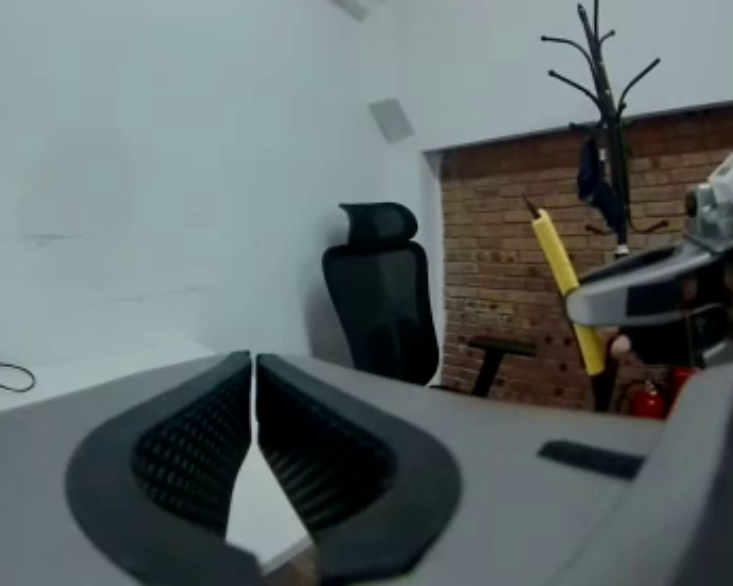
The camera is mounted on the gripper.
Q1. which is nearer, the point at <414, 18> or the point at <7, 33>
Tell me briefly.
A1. The point at <7, 33> is closer to the camera.

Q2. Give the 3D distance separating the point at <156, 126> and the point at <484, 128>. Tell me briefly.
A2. Roughly 135 cm in a straight line.

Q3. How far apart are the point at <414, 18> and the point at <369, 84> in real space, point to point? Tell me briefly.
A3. Roughly 48 cm.

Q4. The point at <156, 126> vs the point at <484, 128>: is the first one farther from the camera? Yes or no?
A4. no

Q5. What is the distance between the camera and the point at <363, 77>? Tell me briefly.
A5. 136 cm or so.

